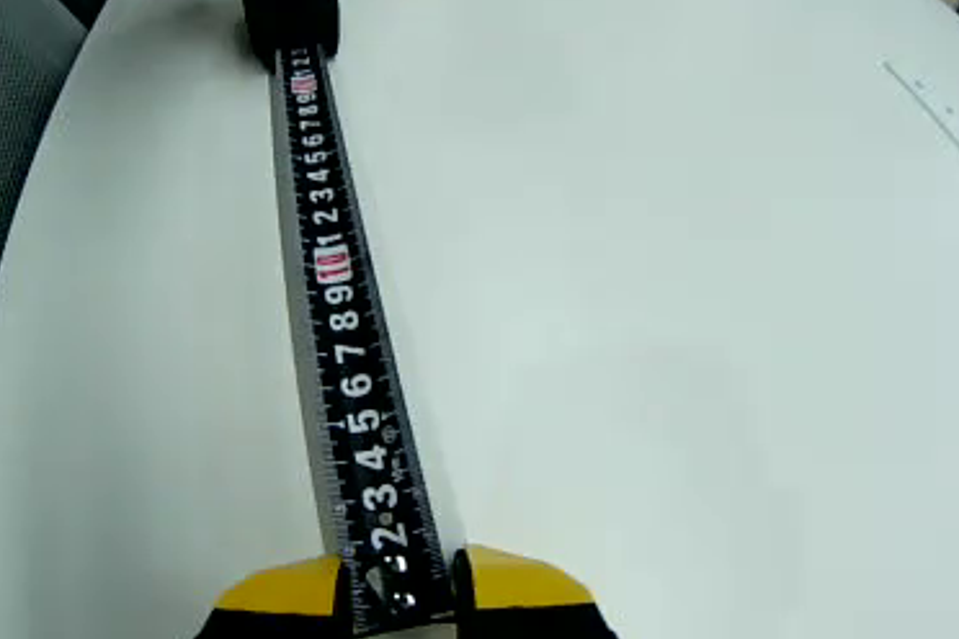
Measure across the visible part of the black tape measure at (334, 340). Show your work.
Real size ≈ 2.6 cm
Edge pixels: (296, 350), (384, 329)
Size in the image = sqrt((384 - 296)^2 + (350 - 329)^2) = 90 px
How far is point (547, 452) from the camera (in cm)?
14.2
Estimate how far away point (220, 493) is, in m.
0.138
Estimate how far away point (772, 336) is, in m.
0.157
